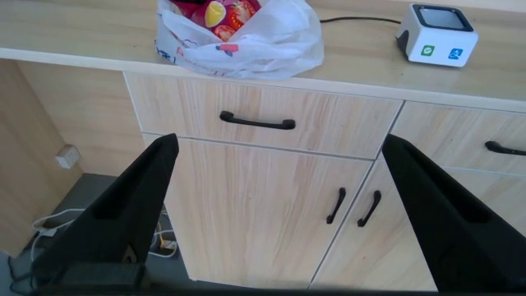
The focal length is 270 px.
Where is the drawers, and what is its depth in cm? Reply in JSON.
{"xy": [256, 98], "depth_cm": 44.7}
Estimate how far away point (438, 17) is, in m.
0.468
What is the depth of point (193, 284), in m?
1.097
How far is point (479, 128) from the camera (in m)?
0.441
